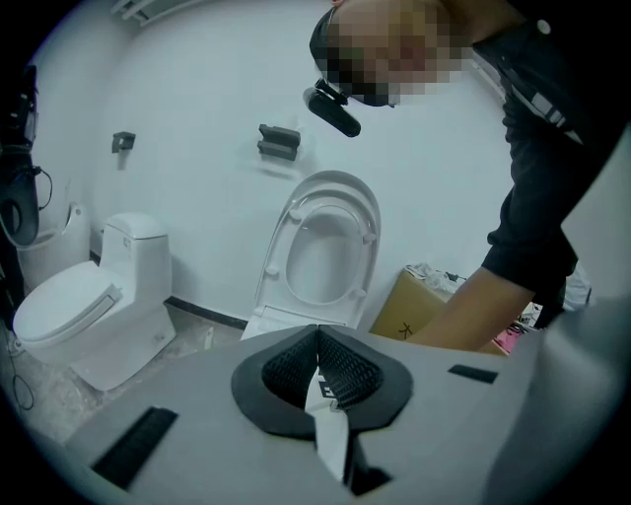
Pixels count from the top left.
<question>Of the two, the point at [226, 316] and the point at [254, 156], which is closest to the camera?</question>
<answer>The point at [254, 156]</answer>
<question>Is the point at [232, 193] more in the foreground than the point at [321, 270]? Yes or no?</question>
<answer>No</answer>
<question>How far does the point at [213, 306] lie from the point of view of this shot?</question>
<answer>~90.4 cm</answer>
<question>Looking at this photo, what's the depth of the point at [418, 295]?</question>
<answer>~66.7 cm</answer>
